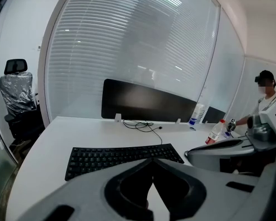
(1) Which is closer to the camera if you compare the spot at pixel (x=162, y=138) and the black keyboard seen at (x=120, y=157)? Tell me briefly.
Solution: The black keyboard seen at (x=120, y=157) is closer to the camera.
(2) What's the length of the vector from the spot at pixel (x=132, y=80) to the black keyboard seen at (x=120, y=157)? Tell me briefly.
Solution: Looks like 0.432 m.
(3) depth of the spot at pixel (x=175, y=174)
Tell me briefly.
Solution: About 0.055 m from the camera.
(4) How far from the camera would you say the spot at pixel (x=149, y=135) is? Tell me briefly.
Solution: Roughly 0.478 m from the viewpoint.
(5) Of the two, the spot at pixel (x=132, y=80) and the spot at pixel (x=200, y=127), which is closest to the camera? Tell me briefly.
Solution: The spot at pixel (x=132, y=80), I think.
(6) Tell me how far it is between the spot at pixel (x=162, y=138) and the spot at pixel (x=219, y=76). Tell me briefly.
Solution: They're about 1.053 m apart.
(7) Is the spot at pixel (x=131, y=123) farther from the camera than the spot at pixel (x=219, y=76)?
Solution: No
